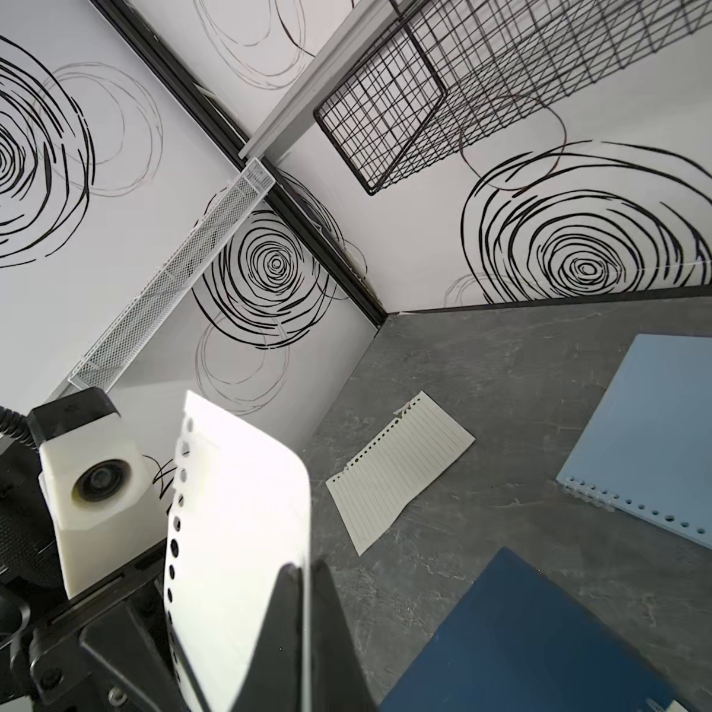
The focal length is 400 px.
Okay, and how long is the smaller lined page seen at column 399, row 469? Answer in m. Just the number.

0.208

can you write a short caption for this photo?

a gripper holds up a hole-punched page over a grey tabletop with paper and blue covers.

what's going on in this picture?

a robot gripper is holding a sheet of paper with punched holes above a grey surface where some more stationery is lying, with swirly circles on the walls behind.

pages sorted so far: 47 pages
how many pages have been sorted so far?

47 pages have been sorted so far.

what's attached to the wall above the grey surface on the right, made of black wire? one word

basket

